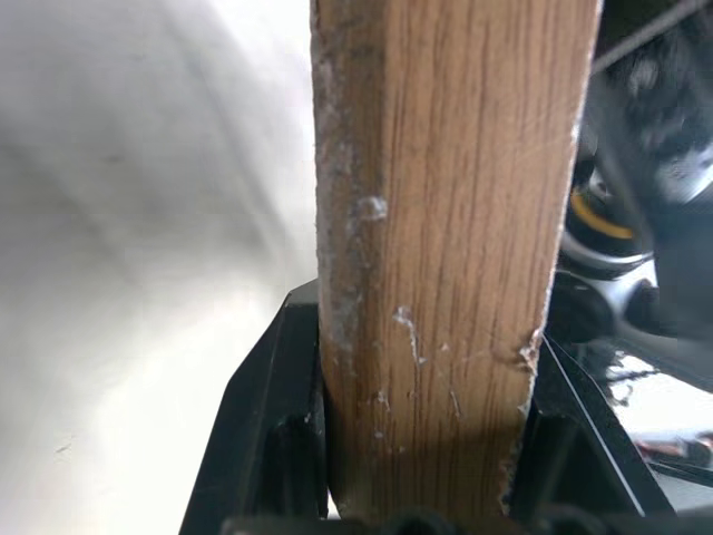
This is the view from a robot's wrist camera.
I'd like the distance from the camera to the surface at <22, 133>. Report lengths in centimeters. It's 12.1 cm away.
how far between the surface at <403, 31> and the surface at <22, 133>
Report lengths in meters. approx 0.121 m
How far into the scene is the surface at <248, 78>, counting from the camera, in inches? The surface at <248, 78> sits about 8.8 in away.
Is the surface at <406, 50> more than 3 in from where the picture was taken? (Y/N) N
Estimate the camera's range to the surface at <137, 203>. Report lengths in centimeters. Depth: 14.8 cm.
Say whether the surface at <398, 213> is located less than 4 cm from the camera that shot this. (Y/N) N
